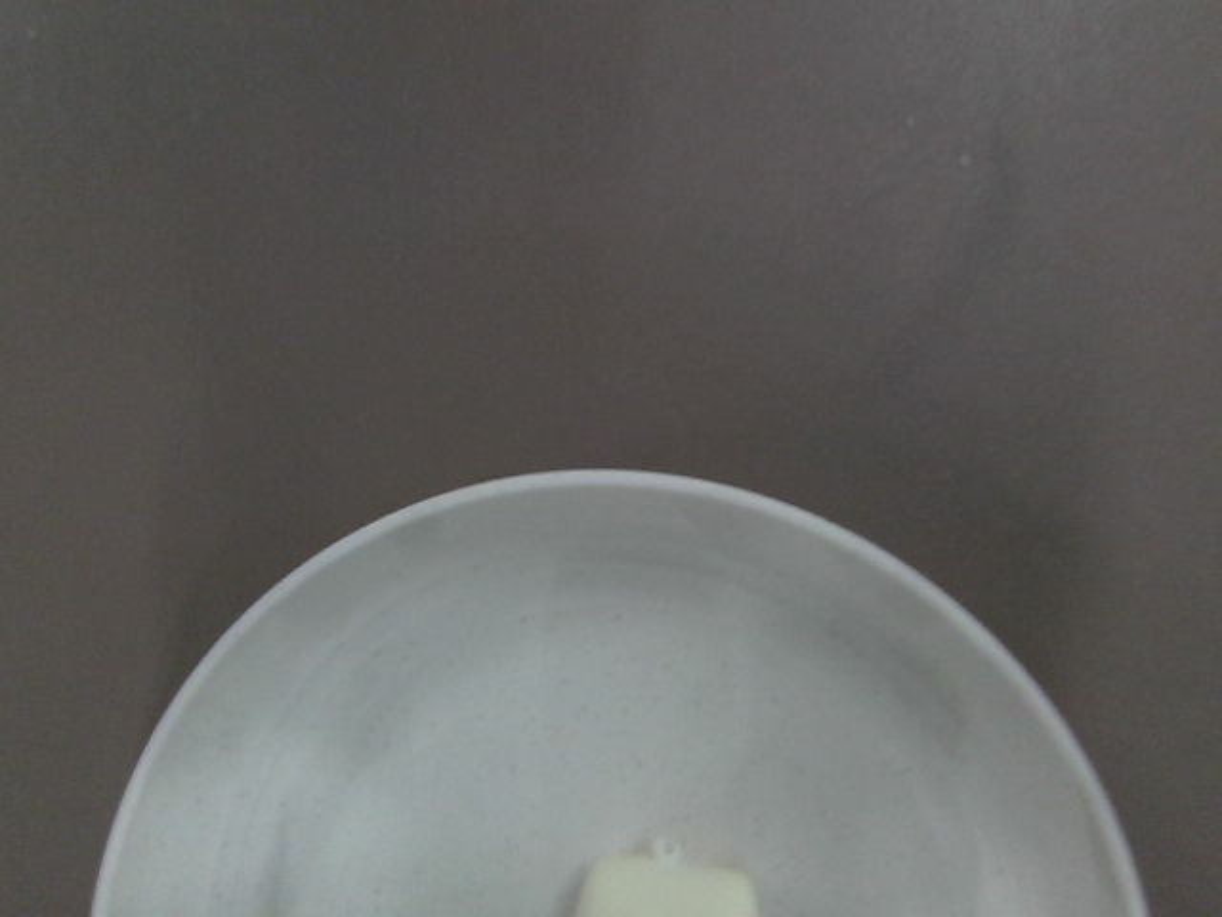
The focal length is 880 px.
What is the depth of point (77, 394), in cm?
20.5
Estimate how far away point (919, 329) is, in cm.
18.7
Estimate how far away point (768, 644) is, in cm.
17.9
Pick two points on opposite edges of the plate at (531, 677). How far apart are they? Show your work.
Real size ≈ 15.7 cm
Edge pixels: (180, 694), (1041, 694)
Apparent size = 1041 - 180 = 861 px
